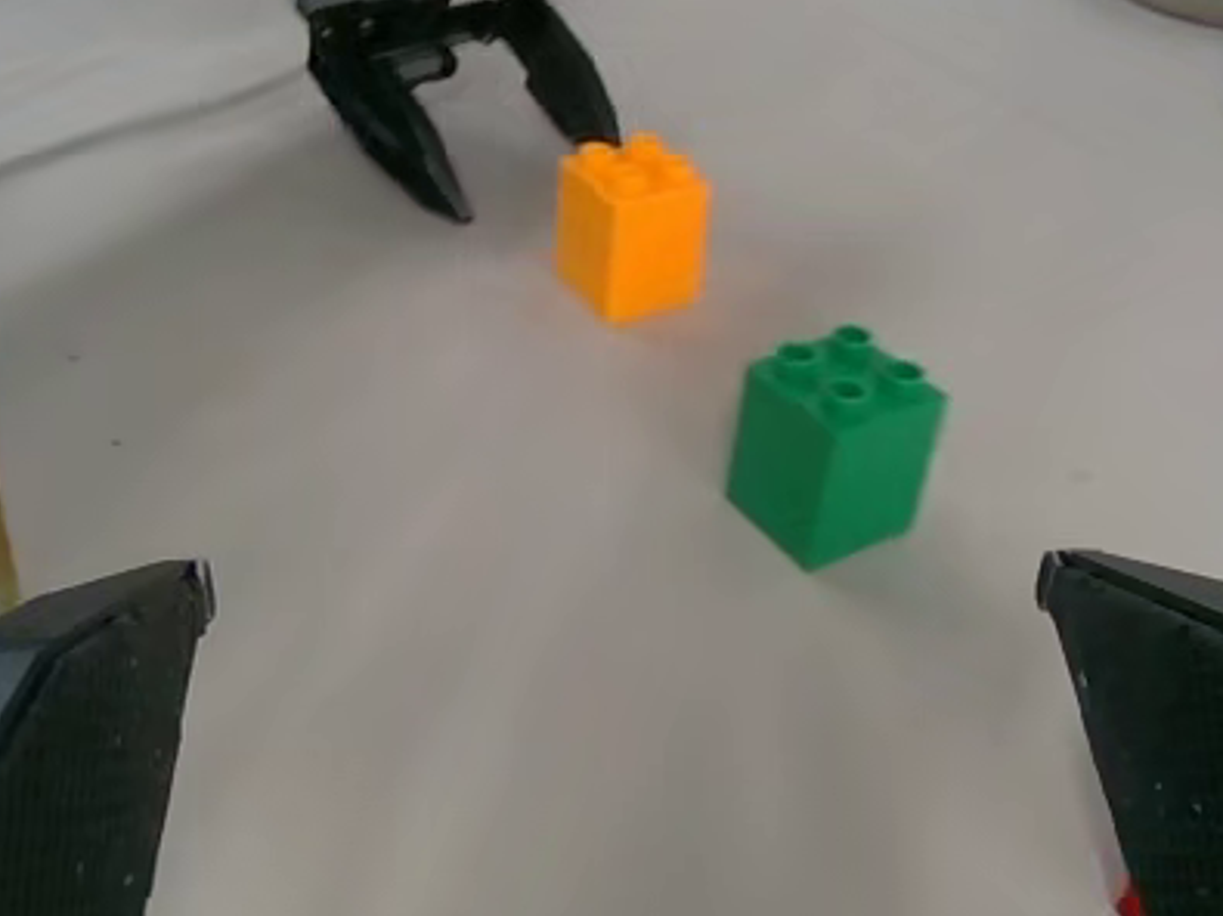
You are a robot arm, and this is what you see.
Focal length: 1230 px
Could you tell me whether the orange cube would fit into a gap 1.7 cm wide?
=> nope
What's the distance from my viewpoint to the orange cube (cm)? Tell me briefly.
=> Close to 33.0 cm.
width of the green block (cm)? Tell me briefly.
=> Somewhere near 4.2 cm.
